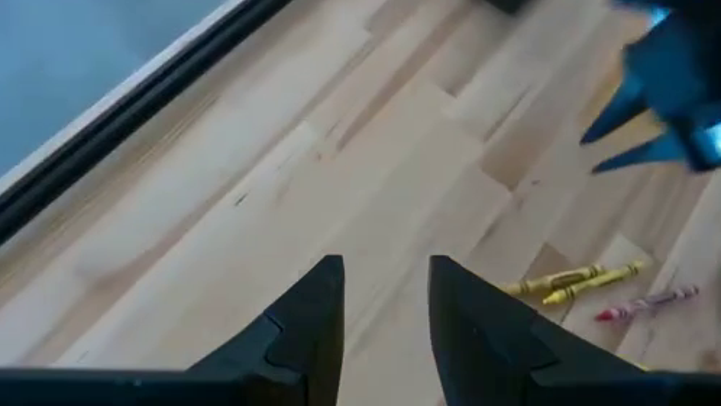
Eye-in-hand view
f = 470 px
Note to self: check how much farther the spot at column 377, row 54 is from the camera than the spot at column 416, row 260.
2.6 in
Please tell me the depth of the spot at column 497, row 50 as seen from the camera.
18.0 in
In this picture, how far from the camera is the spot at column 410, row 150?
16.0 in
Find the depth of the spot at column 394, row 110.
16.5 in
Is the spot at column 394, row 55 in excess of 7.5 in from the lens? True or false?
true
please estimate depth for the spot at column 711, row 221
16.2 in
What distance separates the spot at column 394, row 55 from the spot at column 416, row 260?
7.7 in
